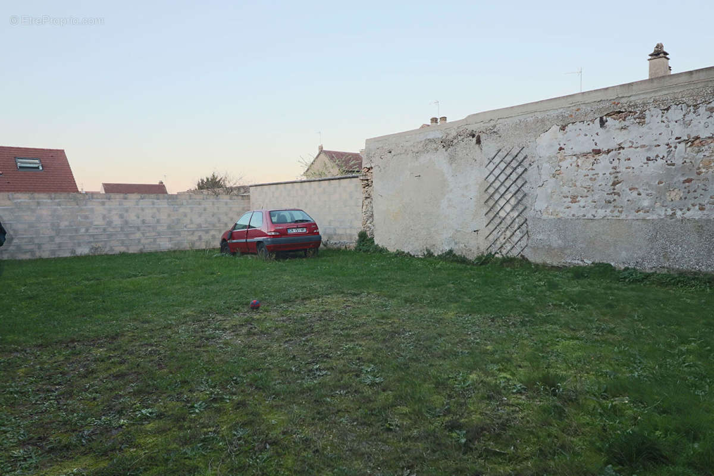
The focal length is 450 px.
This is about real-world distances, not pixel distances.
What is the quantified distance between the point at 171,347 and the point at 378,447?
3.03 m

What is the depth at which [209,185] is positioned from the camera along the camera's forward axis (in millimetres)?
33812

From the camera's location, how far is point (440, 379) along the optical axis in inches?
150

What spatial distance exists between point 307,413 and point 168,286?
6.21 meters

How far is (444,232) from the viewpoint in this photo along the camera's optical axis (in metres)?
11.5

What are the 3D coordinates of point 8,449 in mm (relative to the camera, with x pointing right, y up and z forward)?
(-2238, -1357, 2895)

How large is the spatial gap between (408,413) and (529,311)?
3.46 metres

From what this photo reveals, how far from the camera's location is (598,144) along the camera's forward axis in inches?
341

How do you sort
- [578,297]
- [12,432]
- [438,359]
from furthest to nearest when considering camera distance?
1. [578,297]
2. [438,359]
3. [12,432]

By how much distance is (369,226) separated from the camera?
13820 mm

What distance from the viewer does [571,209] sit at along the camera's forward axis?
908 cm

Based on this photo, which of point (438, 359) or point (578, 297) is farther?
point (578, 297)

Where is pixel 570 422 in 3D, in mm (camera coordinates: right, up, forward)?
(1425, -1227, 3006)

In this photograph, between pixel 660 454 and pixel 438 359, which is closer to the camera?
pixel 660 454

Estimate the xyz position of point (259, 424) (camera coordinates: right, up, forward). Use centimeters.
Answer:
(-68, -130, 314)

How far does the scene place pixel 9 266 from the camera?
1189 centimetres

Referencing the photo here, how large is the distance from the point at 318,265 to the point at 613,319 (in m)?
6.89

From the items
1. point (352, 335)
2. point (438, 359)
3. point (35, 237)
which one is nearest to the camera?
point (438, 359)

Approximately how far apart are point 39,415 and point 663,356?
17.3ft

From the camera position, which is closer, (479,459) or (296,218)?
(479,459)

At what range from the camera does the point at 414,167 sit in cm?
1219

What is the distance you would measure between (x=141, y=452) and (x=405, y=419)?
67.8 inches

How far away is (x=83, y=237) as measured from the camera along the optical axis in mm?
14547
